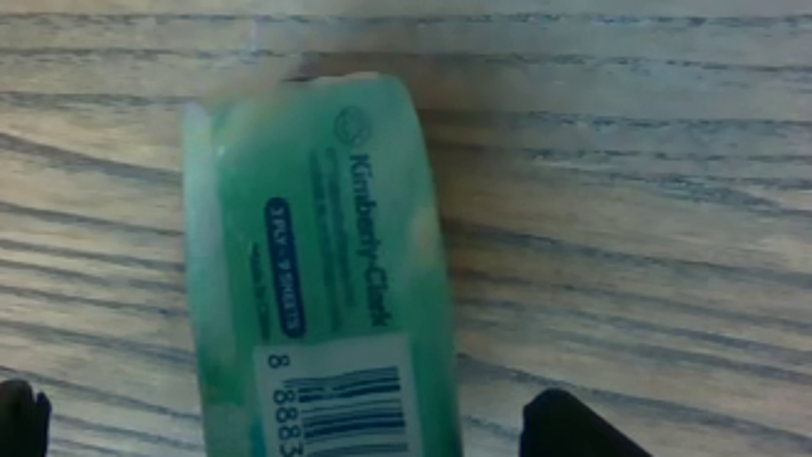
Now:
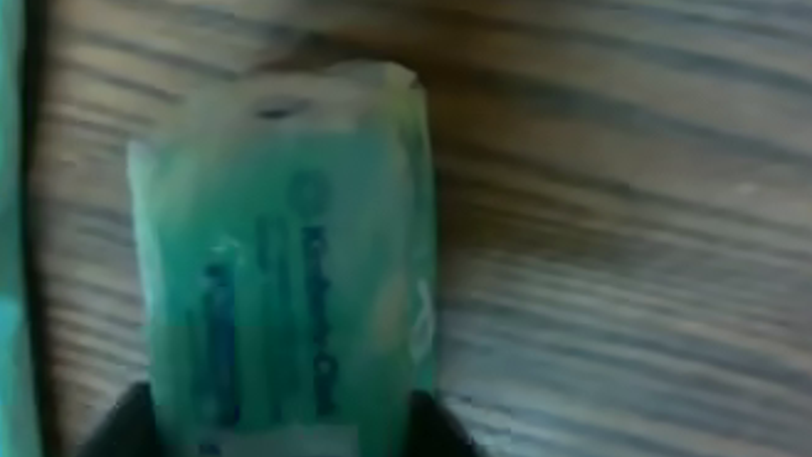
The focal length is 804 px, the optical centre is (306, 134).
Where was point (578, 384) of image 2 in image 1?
out of view
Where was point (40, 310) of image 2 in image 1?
out of view
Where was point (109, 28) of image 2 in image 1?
out of view
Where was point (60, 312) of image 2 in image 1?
out of view
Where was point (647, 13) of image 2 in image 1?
hidden
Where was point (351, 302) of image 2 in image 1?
moved
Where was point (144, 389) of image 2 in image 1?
on the gripper
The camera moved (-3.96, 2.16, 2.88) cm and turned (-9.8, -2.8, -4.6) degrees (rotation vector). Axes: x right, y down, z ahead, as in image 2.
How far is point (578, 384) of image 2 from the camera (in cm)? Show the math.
Match in image 1: out of view, so can't triangulate
Depth ≈ 12.1 cm
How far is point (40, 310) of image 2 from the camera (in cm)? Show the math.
Match in image 1: out of view, so can't triangulate
Depth ≈ 13.9 cm
